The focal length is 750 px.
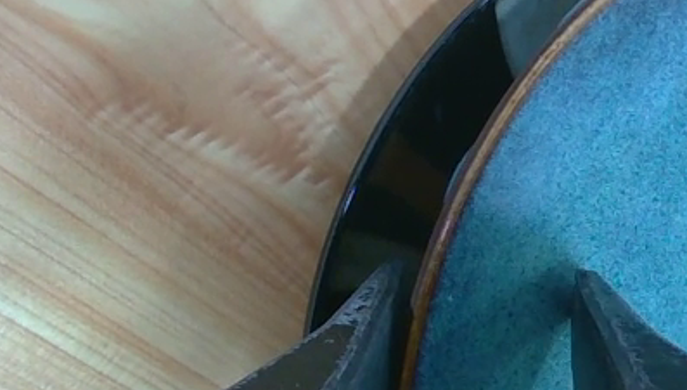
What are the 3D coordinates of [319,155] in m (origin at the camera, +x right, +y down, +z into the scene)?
(-0.004, -0.009, 0.168)

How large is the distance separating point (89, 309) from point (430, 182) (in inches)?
2.85

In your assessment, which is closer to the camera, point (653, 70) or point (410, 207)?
point (653, 70)

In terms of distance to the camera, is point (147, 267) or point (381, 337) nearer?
point (381, 337)

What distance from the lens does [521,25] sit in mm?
172

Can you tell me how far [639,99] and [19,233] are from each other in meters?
0.118

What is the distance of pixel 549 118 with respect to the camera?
0.130 metres

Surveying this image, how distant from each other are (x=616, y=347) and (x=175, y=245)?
0.311 feet

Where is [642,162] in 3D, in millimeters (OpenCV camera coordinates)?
(61, -7, 144)

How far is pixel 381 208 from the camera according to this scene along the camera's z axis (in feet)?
0.549

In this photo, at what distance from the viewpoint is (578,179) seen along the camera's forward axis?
0.451ft

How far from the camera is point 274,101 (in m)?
0.164

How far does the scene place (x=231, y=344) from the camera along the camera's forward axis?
0.543 feet

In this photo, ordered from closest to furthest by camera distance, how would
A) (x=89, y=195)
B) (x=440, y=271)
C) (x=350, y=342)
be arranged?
(x=350, y=342)
(x=440, y=271)
(x=89, y=195)

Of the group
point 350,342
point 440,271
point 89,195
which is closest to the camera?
point 350,342

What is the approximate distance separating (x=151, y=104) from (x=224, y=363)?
0.055 metres

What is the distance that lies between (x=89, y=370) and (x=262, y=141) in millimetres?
55

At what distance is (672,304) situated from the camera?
0.508ft

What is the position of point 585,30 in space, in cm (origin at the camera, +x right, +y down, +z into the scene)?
(4.3, -2.9, 12.8)

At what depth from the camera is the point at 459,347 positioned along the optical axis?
0.131 metres

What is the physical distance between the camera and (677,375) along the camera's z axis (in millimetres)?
86

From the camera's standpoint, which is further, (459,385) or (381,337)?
(459,385)

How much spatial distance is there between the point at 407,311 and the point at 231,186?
51 mm
